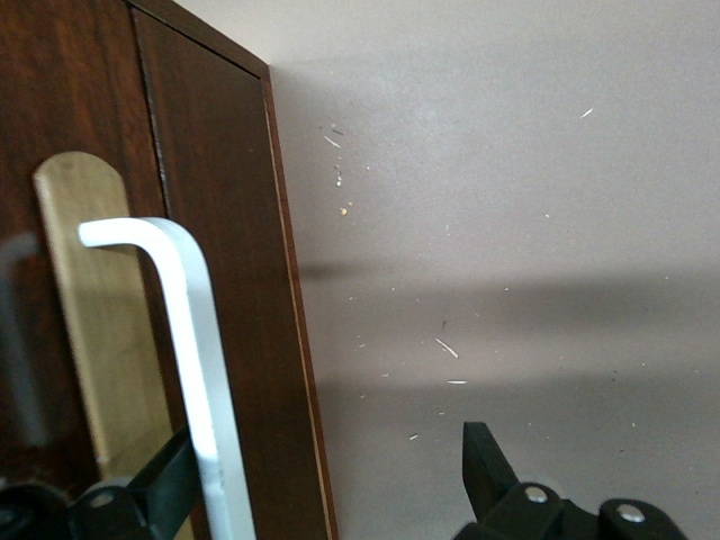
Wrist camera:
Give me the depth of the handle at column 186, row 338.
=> ~0.120 meters
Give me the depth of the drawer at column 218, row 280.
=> ~0.192 meters
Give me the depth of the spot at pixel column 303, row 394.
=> ~0.270 meters
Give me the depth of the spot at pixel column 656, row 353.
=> ~0.238 meters
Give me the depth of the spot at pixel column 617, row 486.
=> ~0.256 meters
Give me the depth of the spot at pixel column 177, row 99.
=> ~0.175 meters
